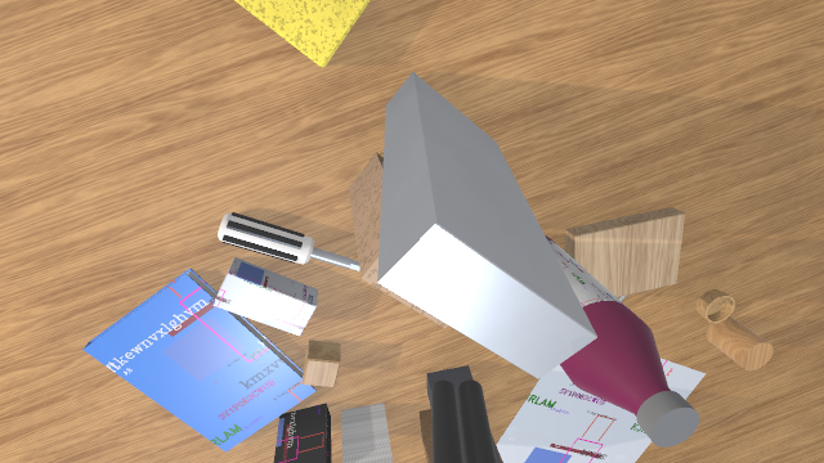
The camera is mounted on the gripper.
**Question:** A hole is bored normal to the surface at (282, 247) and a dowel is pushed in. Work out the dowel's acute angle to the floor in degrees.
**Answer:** 82

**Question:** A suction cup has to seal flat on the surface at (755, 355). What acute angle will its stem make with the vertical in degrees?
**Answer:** 1

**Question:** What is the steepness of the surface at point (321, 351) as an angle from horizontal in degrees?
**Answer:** 90

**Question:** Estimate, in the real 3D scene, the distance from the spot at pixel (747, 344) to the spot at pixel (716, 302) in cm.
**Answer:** 5.0

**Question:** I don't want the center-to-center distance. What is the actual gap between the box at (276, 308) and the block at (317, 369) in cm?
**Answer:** 2.5

